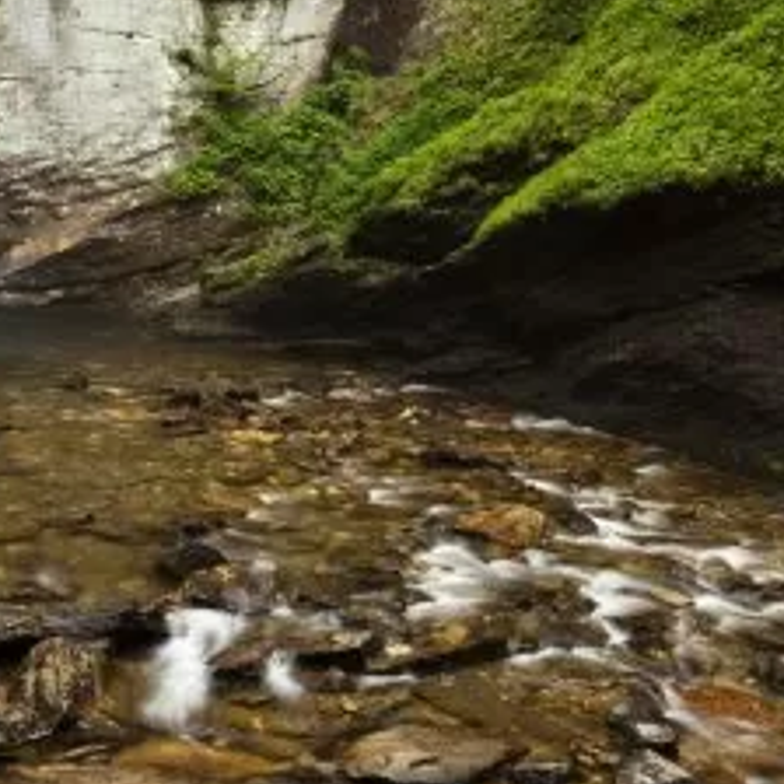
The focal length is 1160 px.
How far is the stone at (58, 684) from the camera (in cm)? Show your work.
Edges: (57, 636), (57, 732)
Physical span ≈ 29.7 cm
Span in the image = 732 − 636 = 96 px
Distance = focal length × physical span ÷ span in the image = 1160 × 29.7 ÷ 96 = 358.9 cm
